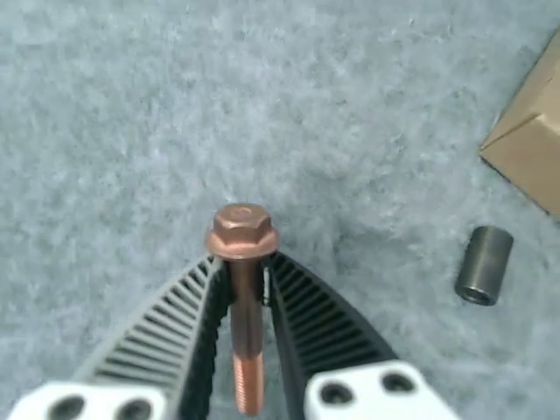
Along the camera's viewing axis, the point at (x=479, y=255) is 18.6 centimeters out.
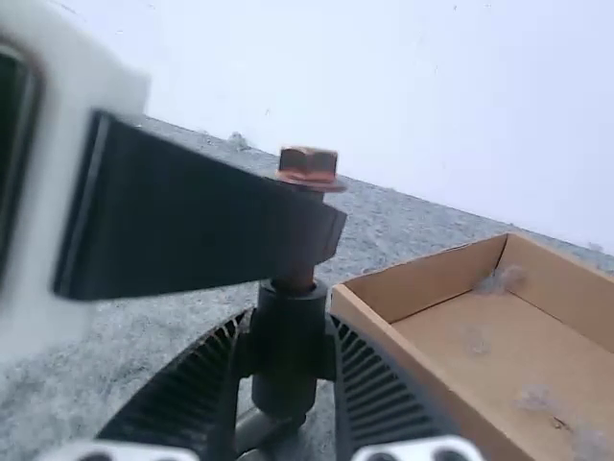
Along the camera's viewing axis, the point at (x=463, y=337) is 25.1 centimeters out.
